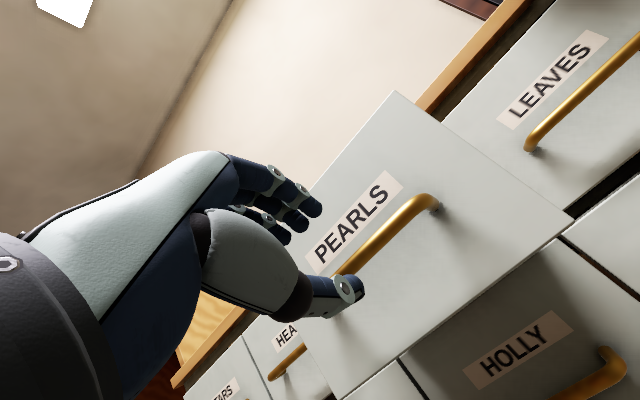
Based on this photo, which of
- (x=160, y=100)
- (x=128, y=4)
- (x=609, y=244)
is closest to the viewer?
(x=609, y=244)

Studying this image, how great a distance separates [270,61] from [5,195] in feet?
4.637

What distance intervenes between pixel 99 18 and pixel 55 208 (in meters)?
1.031

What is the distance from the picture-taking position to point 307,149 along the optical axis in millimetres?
932

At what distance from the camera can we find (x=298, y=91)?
984 mm

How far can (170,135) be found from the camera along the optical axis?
143.8cm

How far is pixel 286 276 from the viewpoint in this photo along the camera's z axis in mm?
88

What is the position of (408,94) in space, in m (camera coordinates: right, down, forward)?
(0.248, -0.296, 0.760)

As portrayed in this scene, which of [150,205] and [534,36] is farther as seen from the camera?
[534,36]

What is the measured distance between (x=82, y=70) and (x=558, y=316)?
1625mm

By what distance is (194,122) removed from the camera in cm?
132.8

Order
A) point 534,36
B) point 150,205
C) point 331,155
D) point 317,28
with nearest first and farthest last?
point 150,205
point 534,36
point 331,155
point 317,28

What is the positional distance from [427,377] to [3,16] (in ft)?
5.120

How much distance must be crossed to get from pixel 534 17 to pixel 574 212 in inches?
8.08

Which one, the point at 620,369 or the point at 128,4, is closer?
the point at 620,369

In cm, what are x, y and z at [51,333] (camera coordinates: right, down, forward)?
(-3.7, 1.9, 3.8)

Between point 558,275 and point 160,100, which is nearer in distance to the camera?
point 558,275

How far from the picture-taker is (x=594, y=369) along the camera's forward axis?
22.0cm

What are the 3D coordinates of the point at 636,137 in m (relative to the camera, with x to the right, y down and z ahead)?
(0.259, -0.051, 0.221)

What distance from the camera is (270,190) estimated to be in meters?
0.150

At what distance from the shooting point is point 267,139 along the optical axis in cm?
104.2

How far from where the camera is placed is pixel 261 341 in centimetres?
41.0

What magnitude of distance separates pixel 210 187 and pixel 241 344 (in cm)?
42.3
